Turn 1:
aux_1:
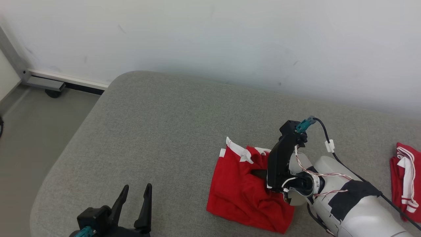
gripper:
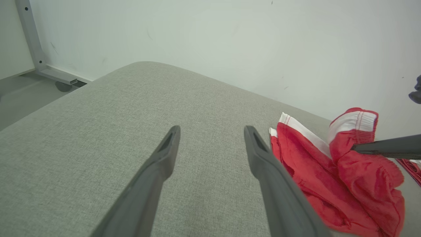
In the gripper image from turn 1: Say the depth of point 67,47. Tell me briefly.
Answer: Point 67,47 sits about 667 millimeters away.
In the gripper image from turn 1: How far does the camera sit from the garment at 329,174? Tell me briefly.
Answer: That's 230 millimeters.
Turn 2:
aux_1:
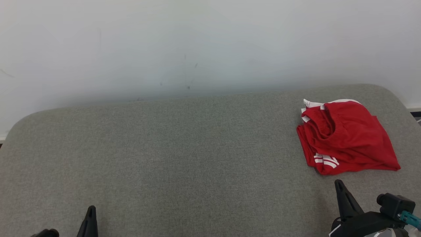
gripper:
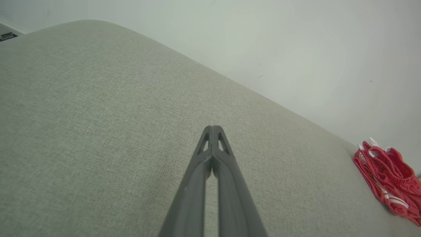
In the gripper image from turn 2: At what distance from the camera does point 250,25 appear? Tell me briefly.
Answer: I'd estimate 488 millimeters.
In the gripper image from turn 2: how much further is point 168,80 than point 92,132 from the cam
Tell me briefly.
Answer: Point 168,80 sits 110 millimeters further back.
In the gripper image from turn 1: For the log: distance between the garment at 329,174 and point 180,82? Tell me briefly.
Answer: Around 326 millimeters.
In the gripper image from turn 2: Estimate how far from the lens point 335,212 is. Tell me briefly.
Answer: Estimated at 231 millimeters.
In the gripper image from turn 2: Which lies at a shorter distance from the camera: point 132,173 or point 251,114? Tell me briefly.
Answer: Point 132,173, by the look of it.
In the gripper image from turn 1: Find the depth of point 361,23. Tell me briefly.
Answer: Somewhere near 470 millimeters.
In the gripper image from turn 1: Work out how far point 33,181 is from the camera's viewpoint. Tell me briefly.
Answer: Estimated at 148 millimeters.
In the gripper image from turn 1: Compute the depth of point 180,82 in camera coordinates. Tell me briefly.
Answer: Somewhere near 371 millimeters.
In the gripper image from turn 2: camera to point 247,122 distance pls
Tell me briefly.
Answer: I'd estimate 281 millimeters.
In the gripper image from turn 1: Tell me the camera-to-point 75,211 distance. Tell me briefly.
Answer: Point 75,211 sits about 142 millimeters away.
